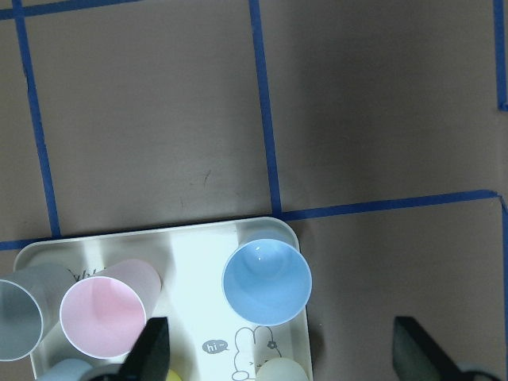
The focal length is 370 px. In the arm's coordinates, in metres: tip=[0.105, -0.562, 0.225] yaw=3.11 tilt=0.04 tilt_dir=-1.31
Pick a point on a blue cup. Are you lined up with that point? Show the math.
Blue cup: at (267, 279)
Going straight down, the gripper lands at: (273, 237)
Gap right in the picture ≈ -0.006 m
Gap up in the picture ≈ -0.052 m
Picture right, in the arm's axes = (cos(yaw), sin(yaw)) = (cos(3.11), sin(3.11)) = (-1.000, 0.032)
Picture up, in the arm's axes = (-sin(yaw), cos(yaw)) = (-0.032, -1.000)
Move = gap right × picture right + gap up × picture up = -0.006 × (-1.000, 0.032) + (-0.052) × (-0.032, -1.000) = (0.008, 0.052) m
Goal = tip + move = (0.105, -0.562) + (0.008, 0.052) = (0.113, -0.510) m
Length of the move = √(0.008² + 0.052²) = 0.053 m
Lined up (within 0.02 m)? 0.053 ≥ 0.02, so no
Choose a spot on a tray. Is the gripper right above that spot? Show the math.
Tray: at (216, 345)
Going straight down, the gripper lands at: (273, 237)
Gap right in the picture ≈ -0.065 m
Gap up in the picture ≈ -0.130 m
Picture right, in the arm's axes = (cos(yaw), sin(yaw)) = (cos(3.11), sin(3.11)) = (-1.000, 0.032)
Picture up, in the arm's axes = (-sin(yaw), cos(yaw)) = (-0.032, -1.000)
Move = gap right × picture right + gap up × picture up = -0.065 × (-1.000, 0.032) + (-0.130) × (-0.032, -1.000) = (0.069, 0.128) m
Goal = tip + move = (0.105, -0.562) + (0.069, 0.128) = (0.174, -0.434) m
Length of the move = √(0.069² + 0.128²) = 0.145 m
Lined up (within 0.02 m)? 0.145 ≥ 0.02, so no
